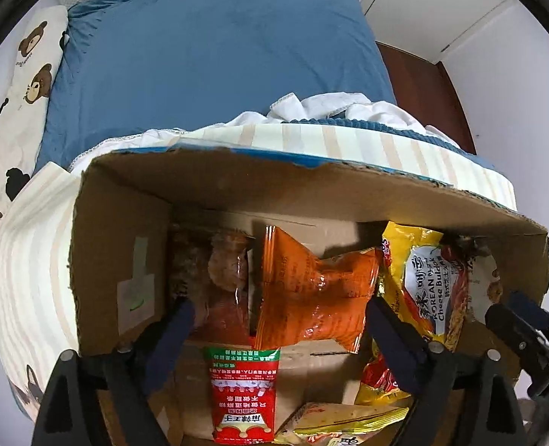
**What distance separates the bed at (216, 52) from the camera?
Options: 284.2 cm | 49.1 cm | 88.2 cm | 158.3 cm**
49.1 cm

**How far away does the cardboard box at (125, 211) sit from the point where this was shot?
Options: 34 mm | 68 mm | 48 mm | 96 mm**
96 mm

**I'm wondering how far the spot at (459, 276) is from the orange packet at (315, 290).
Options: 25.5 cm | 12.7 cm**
12.7 cm

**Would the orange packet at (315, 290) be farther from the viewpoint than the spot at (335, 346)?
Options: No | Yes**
No

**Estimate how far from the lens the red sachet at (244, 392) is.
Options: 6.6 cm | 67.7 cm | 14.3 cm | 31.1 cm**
14.3 cm

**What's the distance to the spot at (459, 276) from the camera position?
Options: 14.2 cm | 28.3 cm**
14.2 cm

